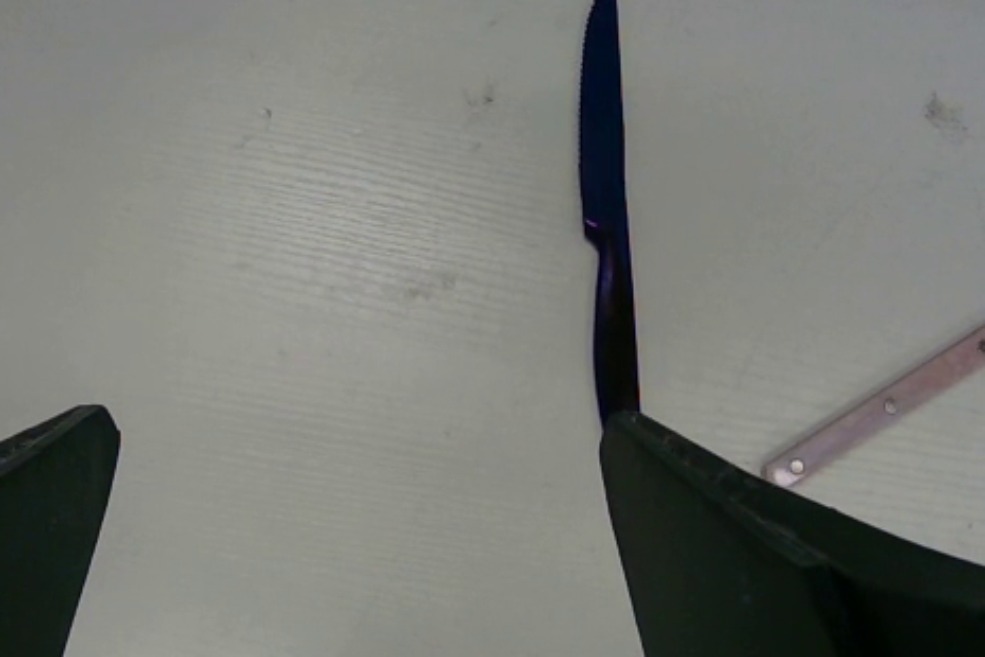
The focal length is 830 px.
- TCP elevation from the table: 19.2 cm
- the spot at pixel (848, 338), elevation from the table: 0.0 cm
